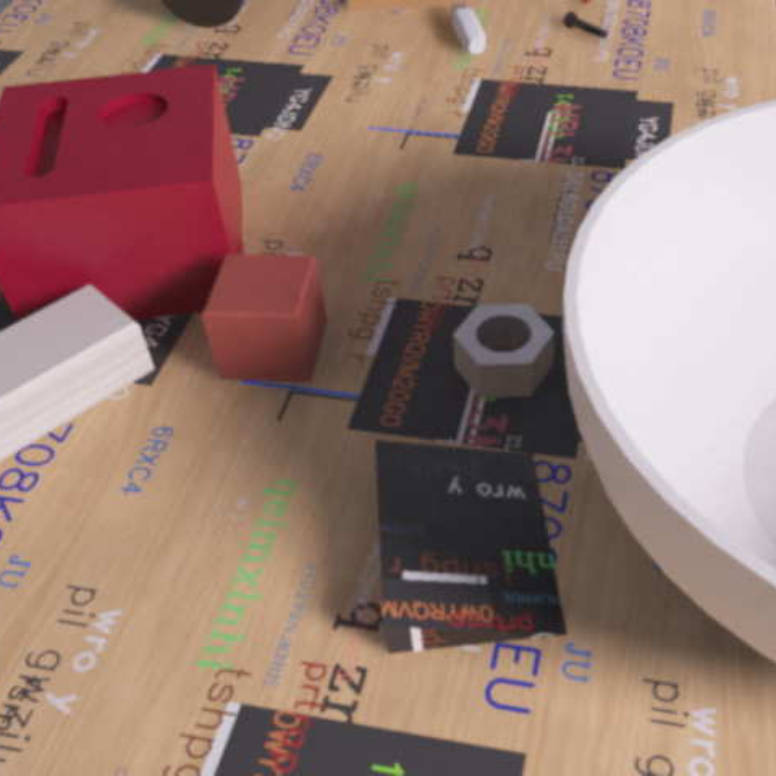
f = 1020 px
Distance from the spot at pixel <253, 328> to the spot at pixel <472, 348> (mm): 79 mm
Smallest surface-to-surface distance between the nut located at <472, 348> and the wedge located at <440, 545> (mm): 28 mm
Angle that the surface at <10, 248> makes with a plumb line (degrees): 0 degrees
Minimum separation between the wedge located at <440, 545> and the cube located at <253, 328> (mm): 50 mm
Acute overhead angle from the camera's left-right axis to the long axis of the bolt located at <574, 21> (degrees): 49 degrees
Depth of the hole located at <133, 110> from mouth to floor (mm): 4 mm
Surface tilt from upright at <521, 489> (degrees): 74 degrees
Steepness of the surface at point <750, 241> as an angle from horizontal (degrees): 47 degrees
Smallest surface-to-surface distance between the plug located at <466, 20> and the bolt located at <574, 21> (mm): 48 mm
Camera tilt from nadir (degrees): 45 degrees
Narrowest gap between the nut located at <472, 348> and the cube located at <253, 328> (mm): 53 mm
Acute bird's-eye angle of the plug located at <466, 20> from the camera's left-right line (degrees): 81 degrees
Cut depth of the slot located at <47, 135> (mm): 6 mm
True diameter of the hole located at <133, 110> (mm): 27 mm
